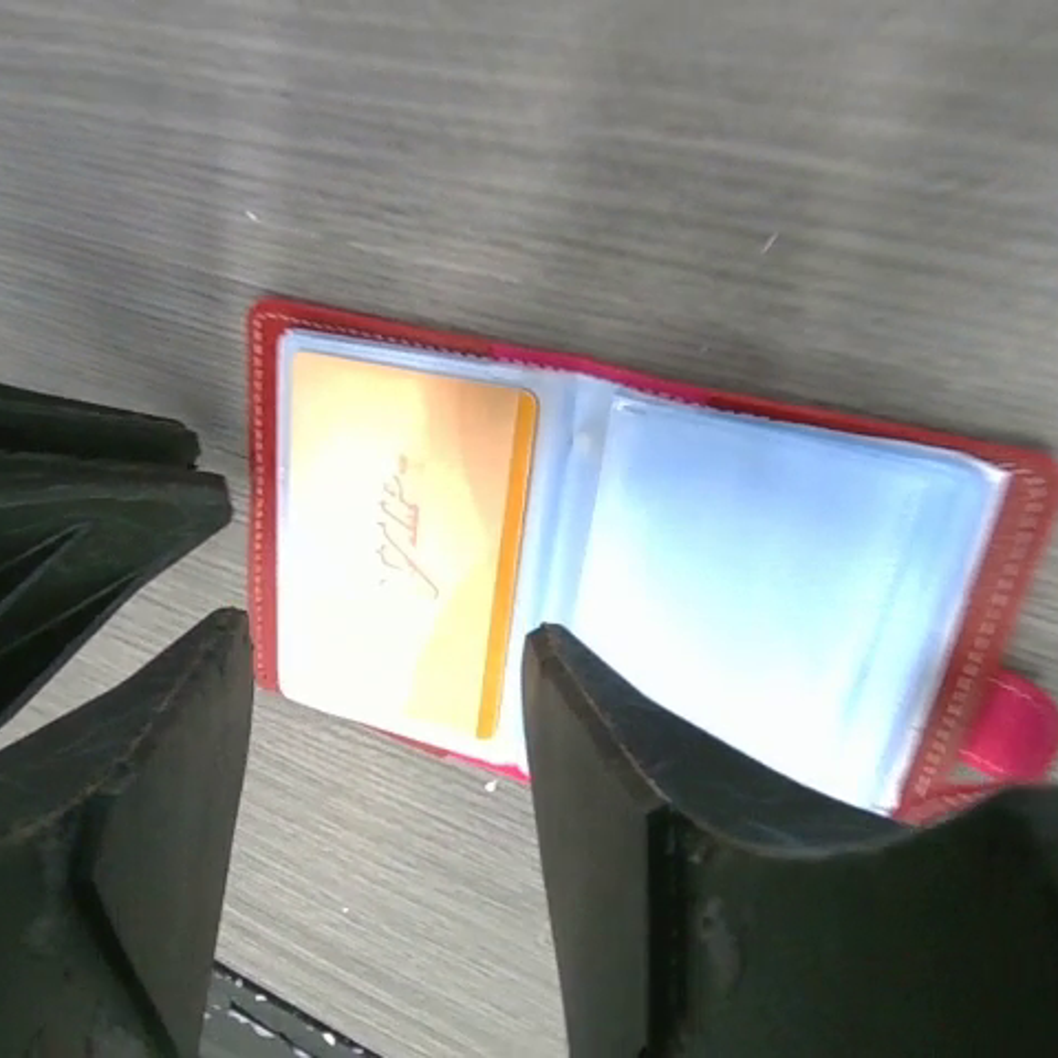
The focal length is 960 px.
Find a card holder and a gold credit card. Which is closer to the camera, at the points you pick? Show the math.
Card holder: pixel (779, 549), depth ~ 17.1 cm
Gold credit card: pixel (408, 439), depth ~ 19.8 cm
Depths: 17.1 < 19.8
Closer to the camera: card holder
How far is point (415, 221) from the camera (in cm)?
18.9
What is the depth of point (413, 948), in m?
0.278
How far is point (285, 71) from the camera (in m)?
0.189
